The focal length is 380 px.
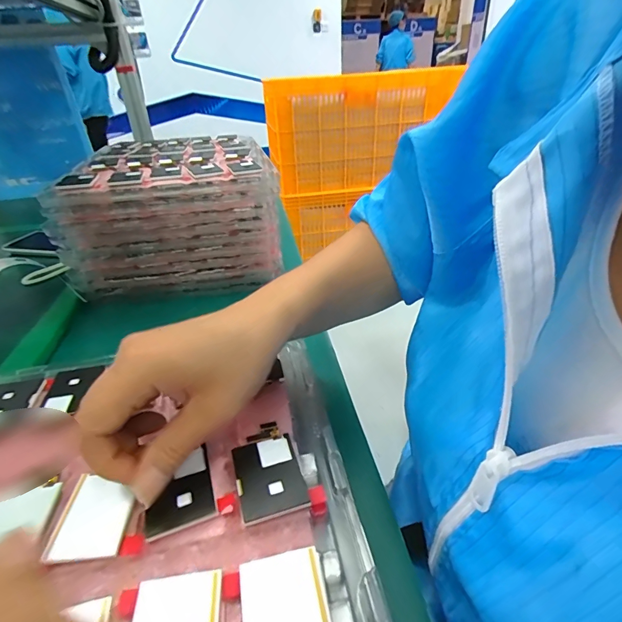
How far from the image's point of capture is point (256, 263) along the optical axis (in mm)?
490

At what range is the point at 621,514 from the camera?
12.8 centimetres

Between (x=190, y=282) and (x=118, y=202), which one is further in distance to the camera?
(x=190, y=282)

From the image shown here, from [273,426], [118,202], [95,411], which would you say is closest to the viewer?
[95,411]

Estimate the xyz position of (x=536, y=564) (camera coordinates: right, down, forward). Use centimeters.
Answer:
(8.6, 9.7, 14.6)

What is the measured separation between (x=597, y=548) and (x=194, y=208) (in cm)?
44.1

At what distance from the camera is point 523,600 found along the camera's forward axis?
5.87 inches

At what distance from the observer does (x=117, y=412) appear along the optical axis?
0.184 meters

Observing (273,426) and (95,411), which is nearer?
(95,411)

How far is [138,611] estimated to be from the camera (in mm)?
159

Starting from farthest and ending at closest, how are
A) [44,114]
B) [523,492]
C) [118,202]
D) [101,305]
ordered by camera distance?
[44,114] > [101,305] > [118,202] > [523,492]

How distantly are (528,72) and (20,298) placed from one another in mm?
592

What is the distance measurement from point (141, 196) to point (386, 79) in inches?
46.32

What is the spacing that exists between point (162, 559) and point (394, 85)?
1.458 meters

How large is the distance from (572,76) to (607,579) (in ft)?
0.679

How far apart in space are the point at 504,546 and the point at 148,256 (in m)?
0.448

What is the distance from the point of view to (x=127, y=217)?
0.434m

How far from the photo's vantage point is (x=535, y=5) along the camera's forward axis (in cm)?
20.8

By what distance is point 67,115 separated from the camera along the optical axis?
94.2 cm

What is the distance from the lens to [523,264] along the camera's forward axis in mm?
136

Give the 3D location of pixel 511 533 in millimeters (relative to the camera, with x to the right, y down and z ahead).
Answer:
(81, 90, 155)

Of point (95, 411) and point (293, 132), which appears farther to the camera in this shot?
point (293, 132)

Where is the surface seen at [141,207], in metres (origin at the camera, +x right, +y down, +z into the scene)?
(-0.191, -0.116, 0.432)
